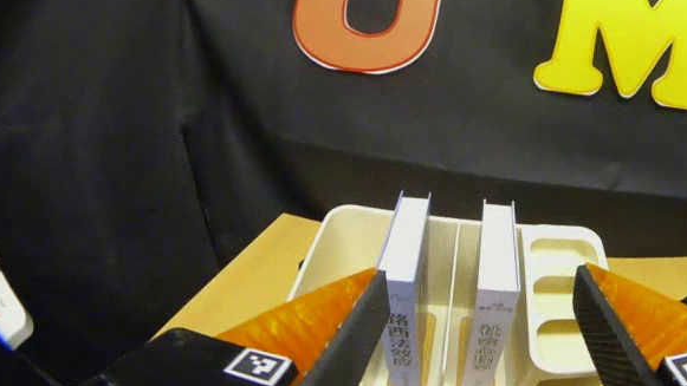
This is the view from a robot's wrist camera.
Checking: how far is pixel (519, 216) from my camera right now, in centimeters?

About 58.5 cm

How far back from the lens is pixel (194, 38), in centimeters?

About 66.8 cm

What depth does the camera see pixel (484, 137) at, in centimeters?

About 55.1 cm

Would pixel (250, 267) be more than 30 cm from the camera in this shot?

Yes

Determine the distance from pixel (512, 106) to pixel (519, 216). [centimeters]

About 21.7 cm

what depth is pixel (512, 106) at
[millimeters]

About 511 mm

